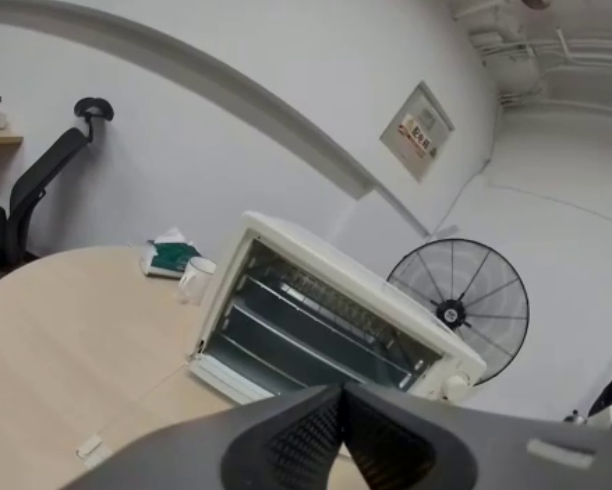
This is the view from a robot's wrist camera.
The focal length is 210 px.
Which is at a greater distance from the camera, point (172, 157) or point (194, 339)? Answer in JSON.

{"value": "point (172, 157)"}

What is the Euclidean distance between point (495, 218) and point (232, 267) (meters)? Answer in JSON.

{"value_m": 1.712}

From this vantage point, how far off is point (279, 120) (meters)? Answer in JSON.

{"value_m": 1.119}

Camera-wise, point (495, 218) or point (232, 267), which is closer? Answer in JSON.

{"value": "point (232, 267)"}

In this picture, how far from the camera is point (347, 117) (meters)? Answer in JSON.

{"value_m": 1.084}

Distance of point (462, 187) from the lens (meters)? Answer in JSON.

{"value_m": 1.481}

